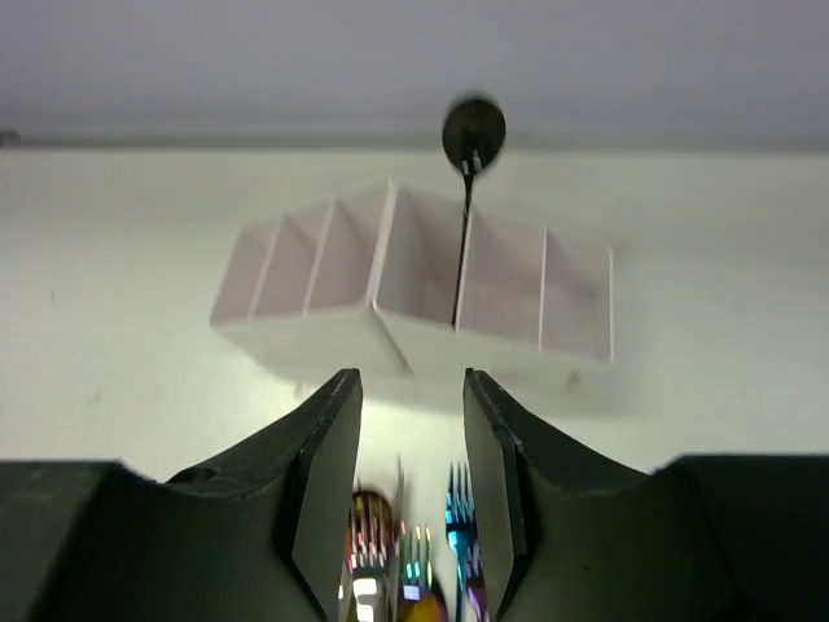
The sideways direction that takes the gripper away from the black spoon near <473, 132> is left.
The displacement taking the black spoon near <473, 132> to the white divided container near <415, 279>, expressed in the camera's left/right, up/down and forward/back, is 1 inch to the left, 3 inches down and 3 inches forward.
